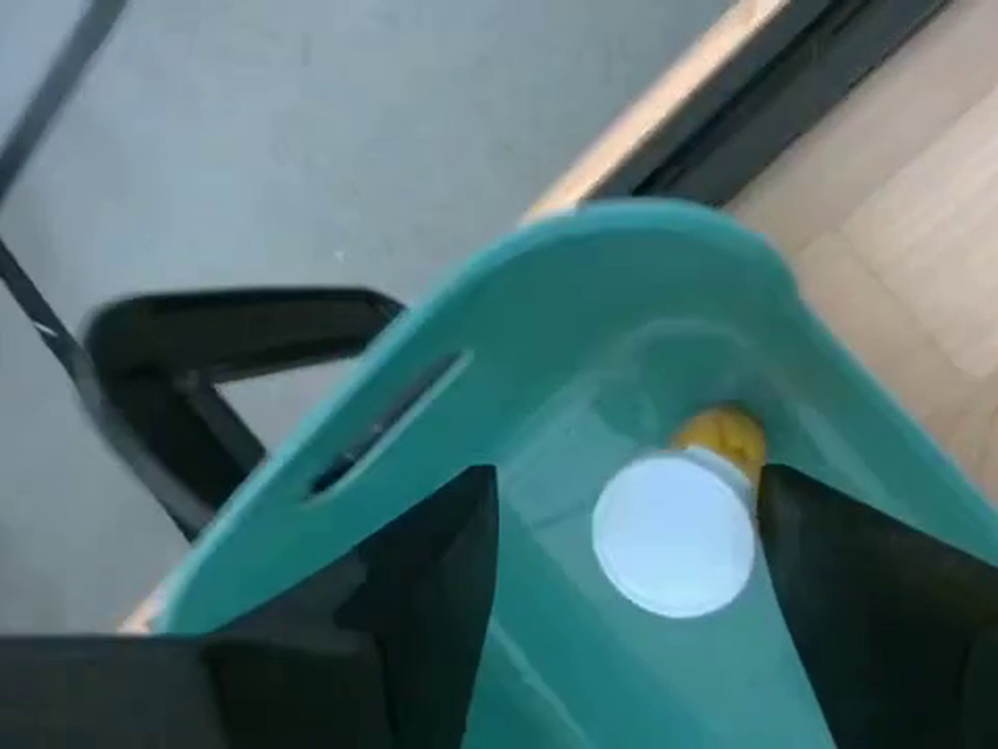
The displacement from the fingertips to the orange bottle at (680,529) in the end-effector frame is 0.006 metres to the right, 0.000 metres down and 0.009 metres back.
